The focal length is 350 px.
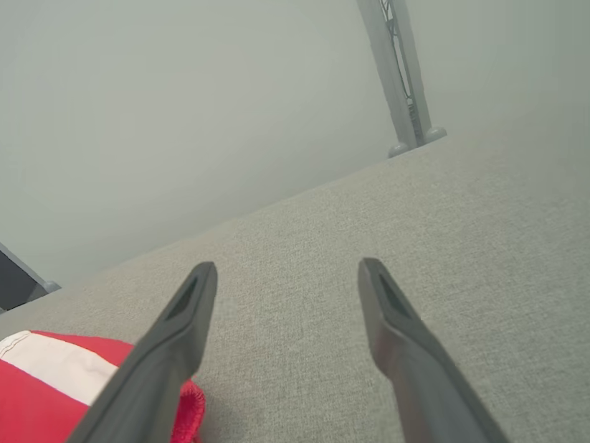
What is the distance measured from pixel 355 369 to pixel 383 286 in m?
0.14

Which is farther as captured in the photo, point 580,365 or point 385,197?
point 385,197

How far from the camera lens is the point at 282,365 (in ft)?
0.77

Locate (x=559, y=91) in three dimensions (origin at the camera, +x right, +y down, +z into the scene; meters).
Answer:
(0.461, -0.226, 0.629)

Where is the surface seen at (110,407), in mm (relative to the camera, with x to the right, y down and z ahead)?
(-32, 32, 58)

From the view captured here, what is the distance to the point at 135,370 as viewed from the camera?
66 mm

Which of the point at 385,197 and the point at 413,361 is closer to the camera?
the point at 413,361

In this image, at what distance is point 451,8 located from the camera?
568mm

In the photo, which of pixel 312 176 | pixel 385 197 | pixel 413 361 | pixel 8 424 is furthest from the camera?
pixel 312 176

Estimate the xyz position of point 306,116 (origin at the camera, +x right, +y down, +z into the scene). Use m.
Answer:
(0.020, -0.192, 0.660)

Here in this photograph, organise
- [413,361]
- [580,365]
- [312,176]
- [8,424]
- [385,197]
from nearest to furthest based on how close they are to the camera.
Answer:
1. [413,361]
2. [580,365]
3. [8,424]
4. [385,197]
5. [312,176]

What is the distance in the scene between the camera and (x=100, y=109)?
65.5 cm

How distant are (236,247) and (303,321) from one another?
0.16 meters

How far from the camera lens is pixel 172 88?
24.95 inches

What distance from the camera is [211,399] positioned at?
23.3 centimetres

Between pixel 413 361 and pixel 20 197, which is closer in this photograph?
pixel 413 361

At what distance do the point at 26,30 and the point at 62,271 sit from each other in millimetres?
570

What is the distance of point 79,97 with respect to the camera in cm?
64.1

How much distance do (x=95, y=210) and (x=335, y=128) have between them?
0.56 meters

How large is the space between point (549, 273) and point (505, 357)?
6.6 cm

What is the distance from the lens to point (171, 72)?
620 mm

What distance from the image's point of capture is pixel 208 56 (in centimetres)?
60.5

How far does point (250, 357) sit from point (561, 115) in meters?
0.38
